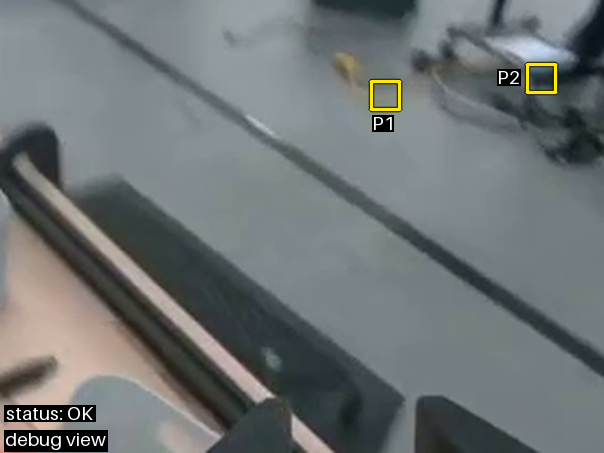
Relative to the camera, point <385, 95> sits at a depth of 2.98 m.
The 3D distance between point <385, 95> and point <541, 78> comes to 0.70 m.
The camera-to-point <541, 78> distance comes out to 3.13 m.
